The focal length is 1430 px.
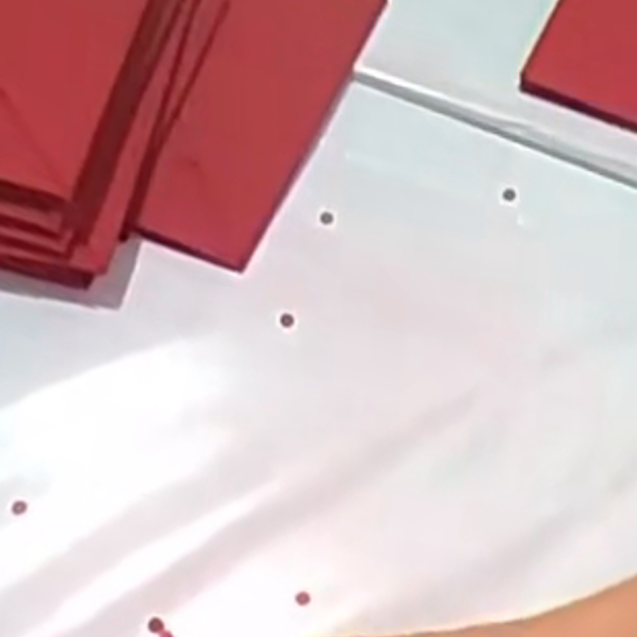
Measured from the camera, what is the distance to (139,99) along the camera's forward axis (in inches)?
21.33

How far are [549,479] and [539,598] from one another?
0.04 m

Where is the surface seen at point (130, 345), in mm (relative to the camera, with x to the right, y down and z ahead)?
(-67, 10, 523)

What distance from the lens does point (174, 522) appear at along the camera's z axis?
48.9 cm

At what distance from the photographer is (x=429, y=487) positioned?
1.616 ft

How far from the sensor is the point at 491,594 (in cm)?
47.7

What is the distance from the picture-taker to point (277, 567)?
0.48 m

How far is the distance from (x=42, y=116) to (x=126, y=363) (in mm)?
93

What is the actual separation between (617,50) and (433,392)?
16.7 cm

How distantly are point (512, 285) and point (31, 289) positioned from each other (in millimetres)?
176

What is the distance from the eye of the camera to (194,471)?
49.6cm

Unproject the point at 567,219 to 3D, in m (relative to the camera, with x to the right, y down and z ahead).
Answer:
(0.097, -0.039, 0.550)

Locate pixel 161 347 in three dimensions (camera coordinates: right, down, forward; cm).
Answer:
(-5.6, 1.0, 52.1)

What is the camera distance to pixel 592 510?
0.48 m

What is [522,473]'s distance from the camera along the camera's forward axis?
49.2cm

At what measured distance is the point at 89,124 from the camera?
51.9cm

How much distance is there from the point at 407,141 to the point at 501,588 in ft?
0.61

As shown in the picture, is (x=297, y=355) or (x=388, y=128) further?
(x=388, y=128)

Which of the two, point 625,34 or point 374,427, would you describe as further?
point 625,34

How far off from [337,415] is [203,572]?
2.82 inches
